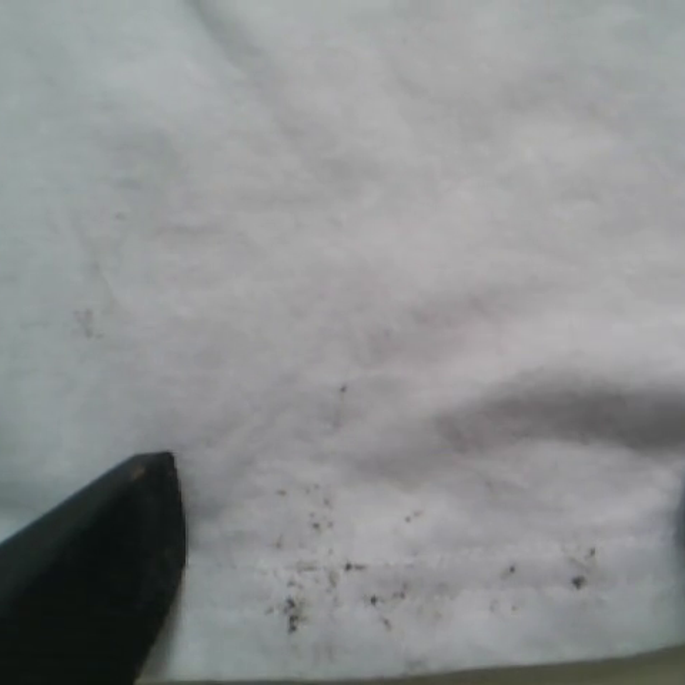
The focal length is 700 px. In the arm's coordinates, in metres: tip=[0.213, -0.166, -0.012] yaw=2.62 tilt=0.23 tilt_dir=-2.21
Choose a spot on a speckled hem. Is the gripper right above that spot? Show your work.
Speckled hem: at (430, 557)
Going straight down, the gripper lands at: (436, 489)
Error right in the image ≈ -0.002 m
Error up in the image ≈ -0.011 m
Image right, in the arm's axes = (cos(yaw), sin(yaw)) = (cos(2.62), sin(2.62)) = (-0.867, 0.498)
Image up, in the arm's axes = (-sin(yaw), cos(yaw)) = (-0.498, -0.867)
Move = error right × image right + error up × image up = -0.002 × (-0.867, 0.498) + (-0.011) × (-0.498, -0.867) = (0.007, 0.009) m
Target = tip + move = (0.213, -0.166) + (0.007, 0.009) = (0.220, -0.157) m
Length of the move = √(0.007² + 0.009²) = 0.011 m
Lined up (within 0.02 m)? 0.011 < 0.02, so yes
